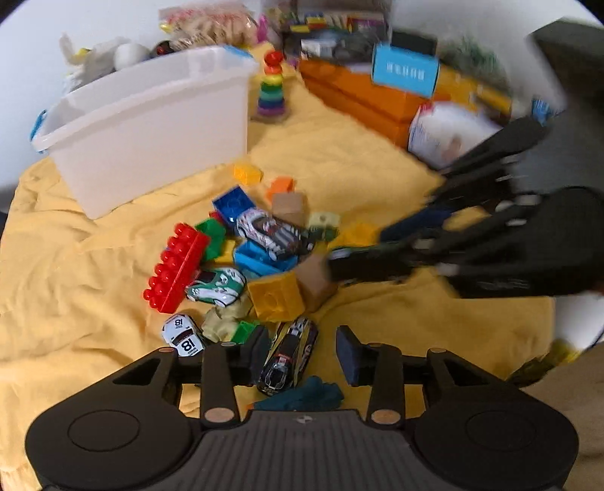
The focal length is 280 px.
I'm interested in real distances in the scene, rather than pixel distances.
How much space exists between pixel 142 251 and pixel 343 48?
1.524 ft

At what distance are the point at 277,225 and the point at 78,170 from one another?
0.763ft

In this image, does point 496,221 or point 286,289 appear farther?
point 286,289

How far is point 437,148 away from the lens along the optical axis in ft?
1.166

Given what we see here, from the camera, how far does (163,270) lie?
19.7 cm

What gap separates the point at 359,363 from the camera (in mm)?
97

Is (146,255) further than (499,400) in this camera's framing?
Yes

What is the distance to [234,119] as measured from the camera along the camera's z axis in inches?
11.84

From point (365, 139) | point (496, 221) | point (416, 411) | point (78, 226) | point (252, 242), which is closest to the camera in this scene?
point (496, 221)

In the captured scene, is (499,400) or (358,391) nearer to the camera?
(499,400)

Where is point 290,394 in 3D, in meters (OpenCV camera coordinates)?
(-0.007, 0.077, 0.159)

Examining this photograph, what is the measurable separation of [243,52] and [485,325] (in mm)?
408

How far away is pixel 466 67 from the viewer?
0.334 meters

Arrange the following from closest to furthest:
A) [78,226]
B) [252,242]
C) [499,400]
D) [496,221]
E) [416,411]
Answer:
[499,400] → [496,221] → [416,411] → [252,242] → [78,226]

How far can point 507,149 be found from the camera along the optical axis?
101 millimetres

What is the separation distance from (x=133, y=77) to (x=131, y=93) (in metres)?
0.025

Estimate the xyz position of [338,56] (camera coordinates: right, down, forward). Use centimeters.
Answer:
(6.5, -37.3, 38.9)

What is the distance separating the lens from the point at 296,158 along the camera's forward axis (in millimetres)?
345

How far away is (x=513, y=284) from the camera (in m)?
0.073

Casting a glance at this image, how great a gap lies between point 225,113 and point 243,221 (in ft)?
0.515

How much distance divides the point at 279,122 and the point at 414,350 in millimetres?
399

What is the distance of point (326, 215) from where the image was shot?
257 millimetres

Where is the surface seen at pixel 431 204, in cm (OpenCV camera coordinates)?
(5.9, -2.9, 11.6)
